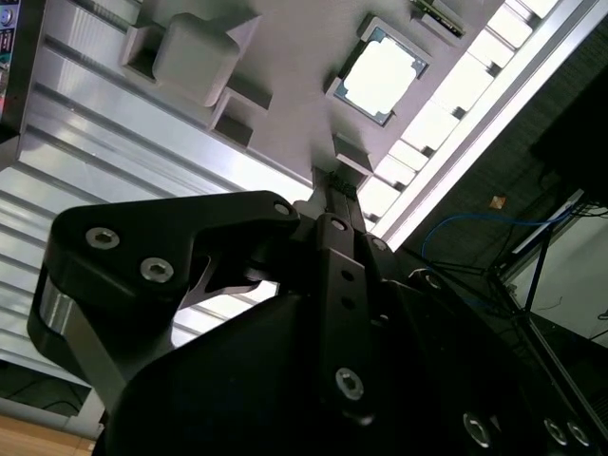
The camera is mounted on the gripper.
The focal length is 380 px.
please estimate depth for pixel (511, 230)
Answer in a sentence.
It's about 1.351 meters away.
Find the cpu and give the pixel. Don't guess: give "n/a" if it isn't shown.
(381, 74)
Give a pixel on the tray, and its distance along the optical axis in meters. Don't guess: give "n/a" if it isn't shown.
(284, 90), 0.296 meters
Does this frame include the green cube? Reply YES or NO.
NO
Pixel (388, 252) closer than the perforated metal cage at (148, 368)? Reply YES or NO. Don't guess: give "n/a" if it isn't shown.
n/a
